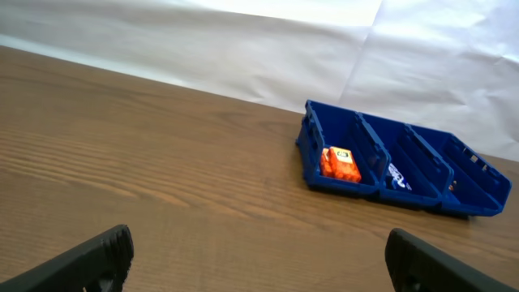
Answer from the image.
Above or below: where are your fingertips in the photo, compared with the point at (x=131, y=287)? above
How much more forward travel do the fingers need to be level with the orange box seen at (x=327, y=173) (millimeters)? 260 millimetres
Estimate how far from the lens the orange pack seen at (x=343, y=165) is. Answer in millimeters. 384 millimetres
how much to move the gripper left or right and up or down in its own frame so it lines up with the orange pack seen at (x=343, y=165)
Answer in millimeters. right 114 millimetres, down 121 millimetres
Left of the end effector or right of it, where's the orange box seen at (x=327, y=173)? right
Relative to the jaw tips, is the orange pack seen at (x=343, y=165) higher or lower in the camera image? higher
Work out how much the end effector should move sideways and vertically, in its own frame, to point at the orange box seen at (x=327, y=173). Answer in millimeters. right 90 millimetres, down 131 millimetres
